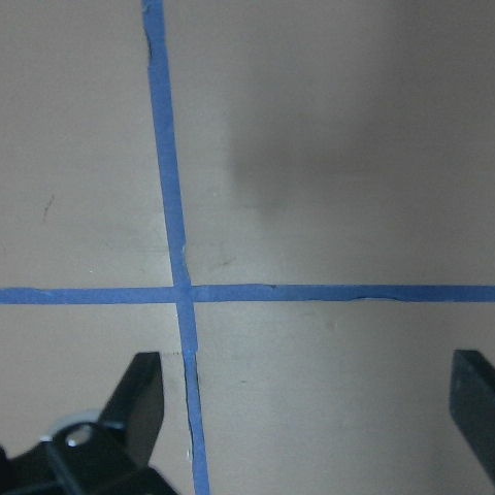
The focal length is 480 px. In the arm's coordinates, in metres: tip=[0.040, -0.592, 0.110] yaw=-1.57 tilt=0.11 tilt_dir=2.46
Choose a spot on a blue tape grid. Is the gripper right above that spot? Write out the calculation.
Blue tape grid: at (184, 294)
Going straight down, the gripper lands at: (311, 260)
Offset right in the picture ≈ -0.072 m
Offset up in the picture ≈ -0.022 m
Picture right, in the arm's axes = (cos(yaw), sin(yaw)) = (cos(-1.57), sin(-1.57)) = (0.001, -1.000)
Picture up, in the arm's axes = (-sin(yaw), cos(yaw)) = (1.000, 0.001)
Move = offset right × picture right + offset up × picture up = -0.072 × (0.001, -1.000) + (-0.022) × (1.000, 0.001) = (-0.022, 0.072) m
Goal = tip + move = (0.040, -0.592) + (-0.022, 0.072) = (0.018, -0.520) m
Length of the move = √((-0.022)² + 0.072²) = 0.075 m
Lined up (within 0.02 m)? 0.075 ≥ 0.02, so no
